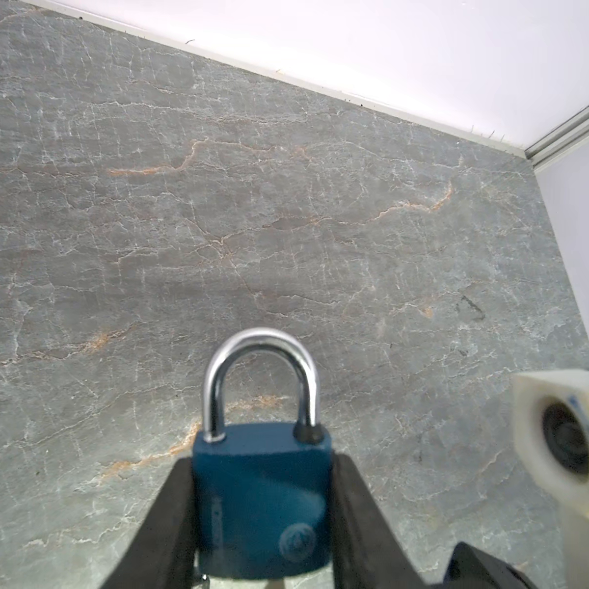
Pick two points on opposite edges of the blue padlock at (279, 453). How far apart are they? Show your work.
Actual size ≈ 3.5 cm
Opposite edges: (193, 453), (331, 453)
Size in pixels = 331 - 193 = 138 px
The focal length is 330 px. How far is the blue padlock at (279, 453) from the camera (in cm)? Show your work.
Depth = focal length * actual size / size in pixels = 330 * 3.5 / 138 = 8.4 cm
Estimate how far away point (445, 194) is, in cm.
50.6
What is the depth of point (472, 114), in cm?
57.3
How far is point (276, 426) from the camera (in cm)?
9.4
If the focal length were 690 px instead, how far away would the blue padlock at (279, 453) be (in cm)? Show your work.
Depth = focal length * actual size / size in pixels = 690 * 3.5 / 138 = 17.5 cm
